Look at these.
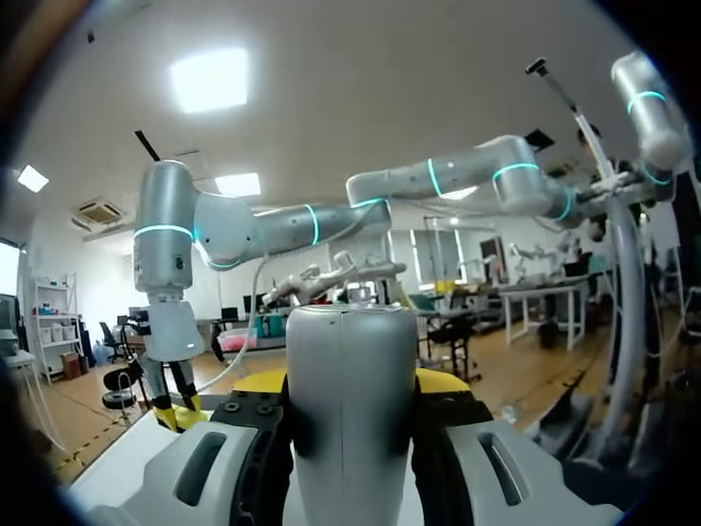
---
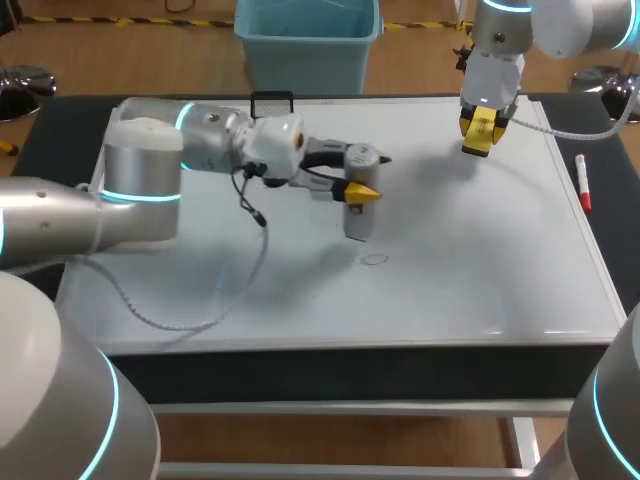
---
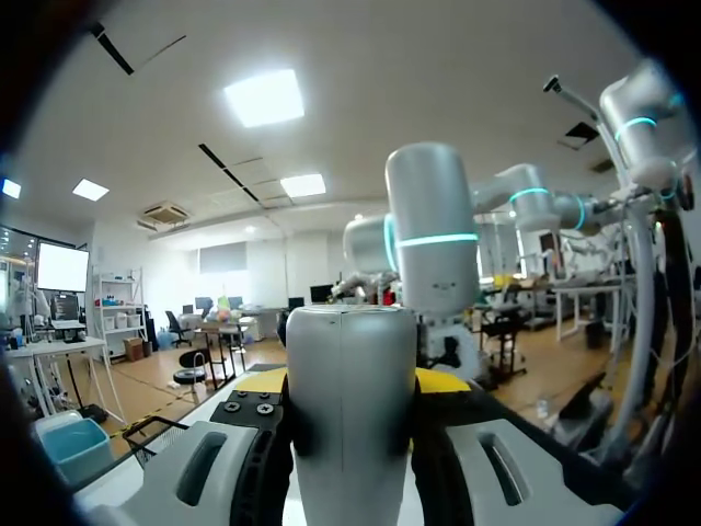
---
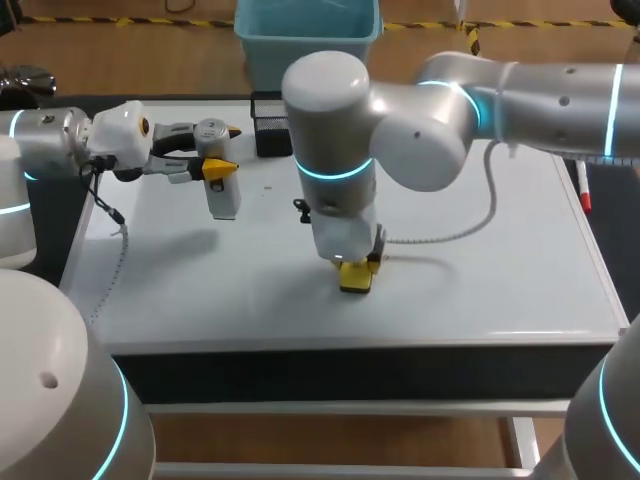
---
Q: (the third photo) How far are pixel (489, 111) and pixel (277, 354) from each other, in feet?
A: A straight line from pixel (489, 111) to pixel (277, 354) would be 15.1 feet long.
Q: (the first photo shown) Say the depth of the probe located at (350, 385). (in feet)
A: Measured from the camera, the probe located at (350, 385) is 0.2 feet away.
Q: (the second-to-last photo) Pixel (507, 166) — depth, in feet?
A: The z-distance from the camera to pixel (507, 166) is 9.2 feet.
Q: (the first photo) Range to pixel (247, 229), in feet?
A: Relative to the camera, pixel (247, 229) sits at a depth of 1.1 feet.
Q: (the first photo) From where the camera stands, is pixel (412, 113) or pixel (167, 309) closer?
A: Pixel (412, 113) and pixel (167, 309) differ in depth, and the closer of them is pixel (167, 309).
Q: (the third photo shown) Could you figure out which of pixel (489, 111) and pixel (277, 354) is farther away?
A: Between pixel (489, 111) and pixel (277, 354), the object deeper in the scene is pixel (277, 354).
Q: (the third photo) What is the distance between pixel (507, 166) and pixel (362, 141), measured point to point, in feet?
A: The direct distance between pixel (507, 166) and pixel (362, 141) works out to 7.7 feet.
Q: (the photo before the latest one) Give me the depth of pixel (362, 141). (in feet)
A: In camera coordinates, pixel (362, 141) has a depth of 7.8 feet.
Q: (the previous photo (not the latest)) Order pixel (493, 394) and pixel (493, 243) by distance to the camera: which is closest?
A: In the depth comparison of pixel (493, 394) and pixel (493, 243), the closer one is pixel (493, 394).
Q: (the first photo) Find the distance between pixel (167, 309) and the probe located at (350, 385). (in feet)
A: As the crow flies, pixel (167, 309) to the probe located at (350, 385) is 0.9 feet.
